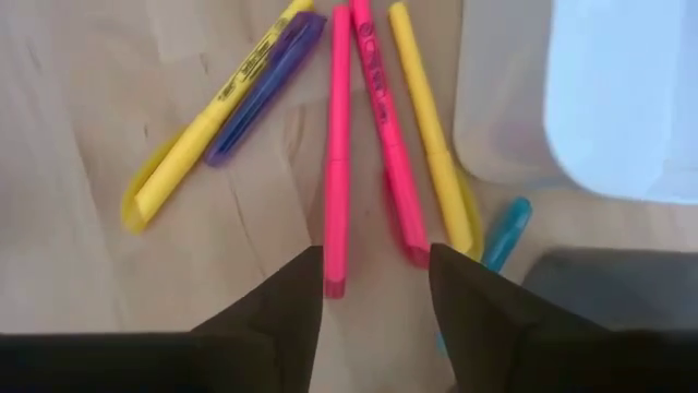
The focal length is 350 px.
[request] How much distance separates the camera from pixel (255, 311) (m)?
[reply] ~0.063 m
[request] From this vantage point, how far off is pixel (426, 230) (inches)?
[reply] ~7.1 in
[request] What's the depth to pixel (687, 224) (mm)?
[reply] ~198 mm
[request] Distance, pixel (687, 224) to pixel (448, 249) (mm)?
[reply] ~191 mm
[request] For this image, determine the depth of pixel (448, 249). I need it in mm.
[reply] ~100 mm
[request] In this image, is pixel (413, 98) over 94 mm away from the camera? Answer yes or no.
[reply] yes
